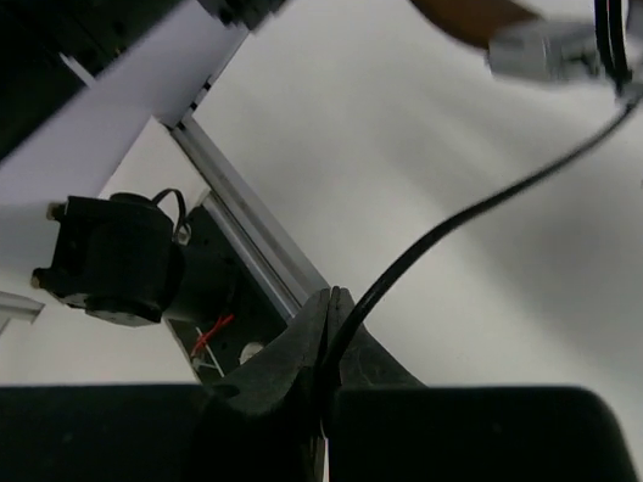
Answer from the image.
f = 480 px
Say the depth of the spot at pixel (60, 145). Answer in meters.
around 0.577 m
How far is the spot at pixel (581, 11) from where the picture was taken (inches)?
around 11.8 in
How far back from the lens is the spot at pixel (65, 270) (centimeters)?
around 31.9 cm
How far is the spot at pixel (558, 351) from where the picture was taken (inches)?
around 10.2 in
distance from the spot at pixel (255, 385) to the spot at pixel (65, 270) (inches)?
around 11.2 in
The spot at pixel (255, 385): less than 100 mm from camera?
yes
